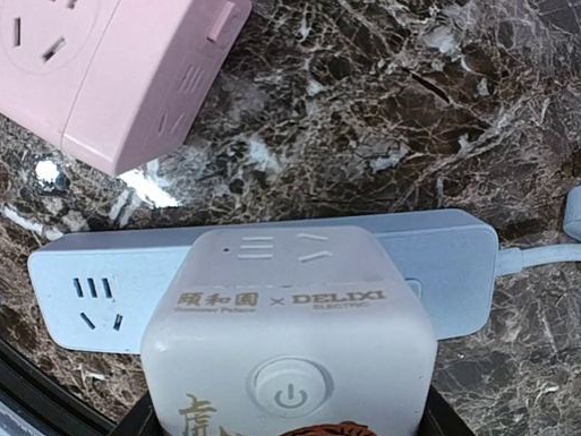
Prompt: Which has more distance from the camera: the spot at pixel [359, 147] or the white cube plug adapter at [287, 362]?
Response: the spot at pixel [359, 147]

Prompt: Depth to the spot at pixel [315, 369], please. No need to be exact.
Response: 7 cm

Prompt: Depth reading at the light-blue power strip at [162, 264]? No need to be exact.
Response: 12 cm

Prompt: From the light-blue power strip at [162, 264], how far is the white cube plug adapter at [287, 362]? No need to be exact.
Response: 7 cm

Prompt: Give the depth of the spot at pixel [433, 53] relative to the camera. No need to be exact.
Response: 13 cm

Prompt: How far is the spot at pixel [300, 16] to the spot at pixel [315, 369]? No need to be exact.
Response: 11 cm

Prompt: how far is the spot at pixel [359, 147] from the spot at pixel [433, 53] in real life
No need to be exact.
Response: 5 cm

